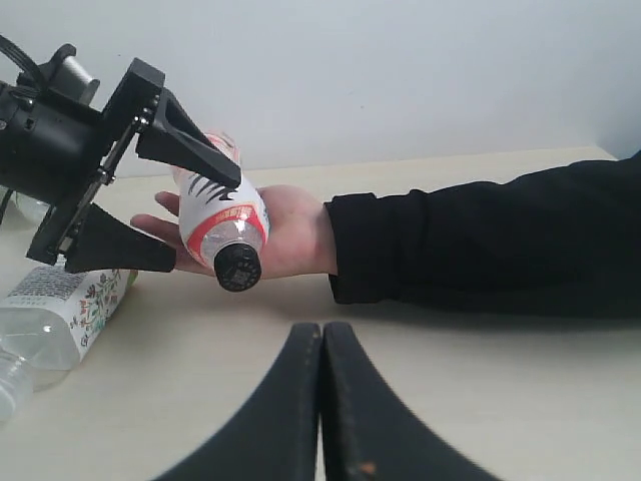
The z-distance from the camera to the bottle @ (222,214) is 30.8 centimetres.
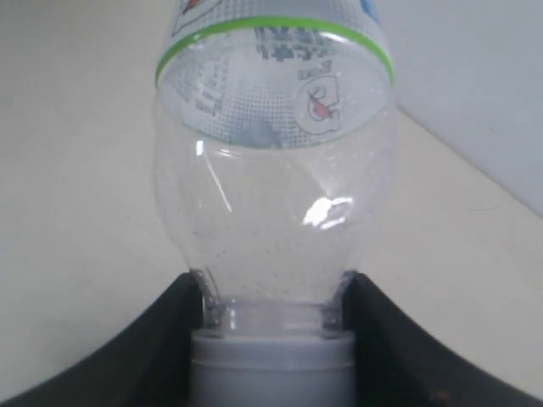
The z-distance from the camera to the spot at pixel (13,306) is 26.7 centimetres.
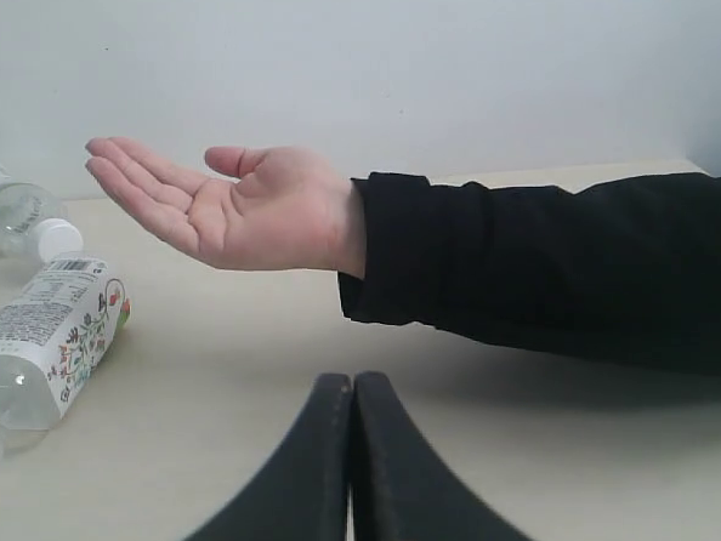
The z-distance from the camera to the spot at pixel (226,460) is 35.8 centimetres.
